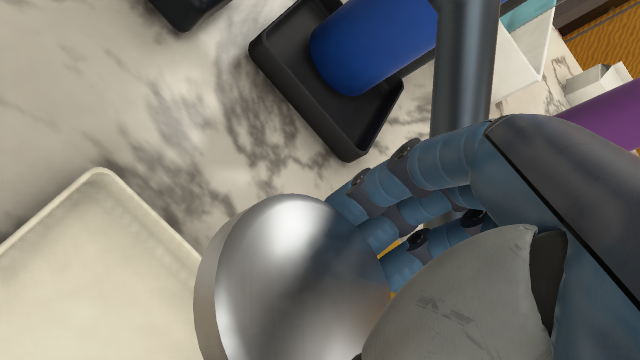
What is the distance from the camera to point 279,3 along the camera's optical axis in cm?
42.8

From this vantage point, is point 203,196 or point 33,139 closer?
point 33,139

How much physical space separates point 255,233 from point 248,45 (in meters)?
0.270

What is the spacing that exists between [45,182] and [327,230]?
0.540 feet

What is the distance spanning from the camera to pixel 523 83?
1.833ft

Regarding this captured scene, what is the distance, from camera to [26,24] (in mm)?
275

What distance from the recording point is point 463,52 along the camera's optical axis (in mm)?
237

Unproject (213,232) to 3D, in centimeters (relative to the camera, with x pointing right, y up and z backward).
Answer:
(-6.3, -3.1, -30.7)

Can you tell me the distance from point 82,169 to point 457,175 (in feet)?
0.683

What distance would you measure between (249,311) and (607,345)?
0.293 ft

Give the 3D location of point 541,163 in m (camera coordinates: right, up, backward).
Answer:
(0.039, 0.003, -0.091)

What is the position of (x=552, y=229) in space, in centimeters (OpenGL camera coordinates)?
(3.8, -0.8, -8.4)

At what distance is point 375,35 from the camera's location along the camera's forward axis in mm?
378

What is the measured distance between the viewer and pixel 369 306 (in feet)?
0.531

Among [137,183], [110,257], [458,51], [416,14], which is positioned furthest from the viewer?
[416,14]

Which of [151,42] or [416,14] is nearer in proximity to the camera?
[151,42]

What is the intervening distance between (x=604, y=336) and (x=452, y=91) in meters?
0.196

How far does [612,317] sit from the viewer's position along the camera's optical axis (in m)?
0.061

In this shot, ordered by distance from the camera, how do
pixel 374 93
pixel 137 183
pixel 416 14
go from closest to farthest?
pixel 137 183, pixel 416 14, pixel 374 93

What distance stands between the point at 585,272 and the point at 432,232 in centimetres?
10.5

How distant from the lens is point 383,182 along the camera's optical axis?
157mm

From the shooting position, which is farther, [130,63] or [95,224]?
[130,63]

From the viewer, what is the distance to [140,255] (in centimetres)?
26.9
